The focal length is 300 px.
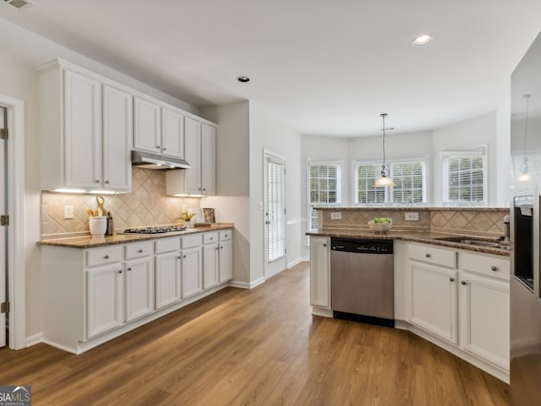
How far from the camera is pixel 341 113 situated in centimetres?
511

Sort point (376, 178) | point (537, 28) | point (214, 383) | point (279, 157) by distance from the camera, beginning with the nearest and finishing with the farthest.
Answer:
point (214, 383), point (537, 28), point (279, 157), point (376, 178)

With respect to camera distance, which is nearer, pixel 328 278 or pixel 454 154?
pixel 328 278

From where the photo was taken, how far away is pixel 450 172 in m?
6.01

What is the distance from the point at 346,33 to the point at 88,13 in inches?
83.7

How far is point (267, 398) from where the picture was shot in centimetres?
193

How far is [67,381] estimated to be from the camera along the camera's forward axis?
2135mm

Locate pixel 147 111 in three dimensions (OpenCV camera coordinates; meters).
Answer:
(-1.39, -1.04, 3.46)

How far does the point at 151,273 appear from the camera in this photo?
3144mm

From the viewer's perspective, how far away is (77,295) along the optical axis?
8.34 feet

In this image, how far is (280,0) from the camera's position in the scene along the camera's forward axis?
2.24 metres

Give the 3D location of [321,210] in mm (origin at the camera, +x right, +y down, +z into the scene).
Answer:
(650, 95, 3807)

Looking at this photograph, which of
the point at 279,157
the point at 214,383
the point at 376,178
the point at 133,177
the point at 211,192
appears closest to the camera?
the point at 214,383

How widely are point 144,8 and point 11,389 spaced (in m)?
2.82

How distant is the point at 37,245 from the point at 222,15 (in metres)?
2.55

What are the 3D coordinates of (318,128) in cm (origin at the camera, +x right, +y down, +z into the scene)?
(97, -151, 616)

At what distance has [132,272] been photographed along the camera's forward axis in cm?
293

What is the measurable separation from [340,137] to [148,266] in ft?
17.1

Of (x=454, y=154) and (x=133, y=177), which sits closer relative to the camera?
(x=133, y=177)

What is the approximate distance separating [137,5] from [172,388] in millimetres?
2776

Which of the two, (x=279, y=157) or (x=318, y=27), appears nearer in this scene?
(x=318, y=27)

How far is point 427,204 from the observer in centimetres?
637

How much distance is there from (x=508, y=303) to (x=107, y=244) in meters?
3.11
